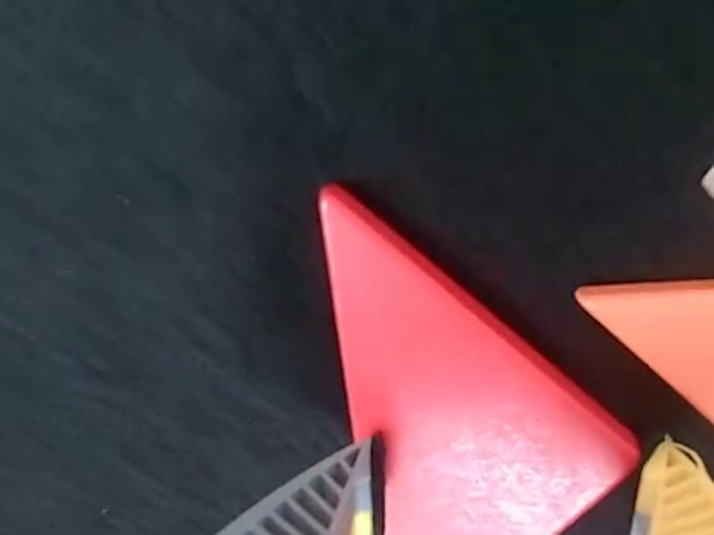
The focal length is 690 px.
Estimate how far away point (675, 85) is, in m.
0.095
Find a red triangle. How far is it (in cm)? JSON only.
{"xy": [502, 453], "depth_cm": 12.0}
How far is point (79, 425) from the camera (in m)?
0.122
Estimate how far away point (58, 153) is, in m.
0.105
